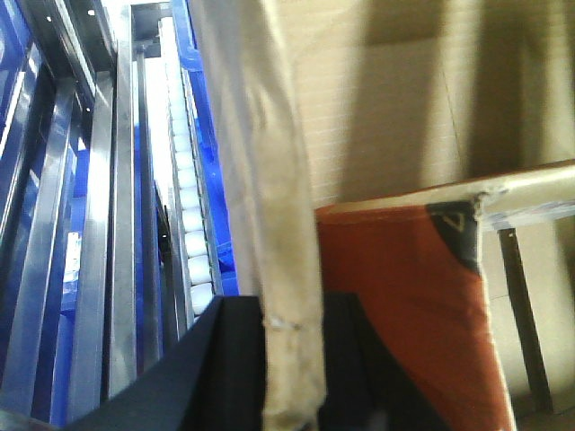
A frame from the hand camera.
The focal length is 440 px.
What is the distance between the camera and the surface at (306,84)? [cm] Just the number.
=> 28.3
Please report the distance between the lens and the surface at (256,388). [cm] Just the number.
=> 8.0
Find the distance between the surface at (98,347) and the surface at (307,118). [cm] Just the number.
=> 27.5
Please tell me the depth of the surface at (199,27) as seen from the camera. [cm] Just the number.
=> 12.5
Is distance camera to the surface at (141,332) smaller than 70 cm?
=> Yes
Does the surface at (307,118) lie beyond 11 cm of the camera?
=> Yes
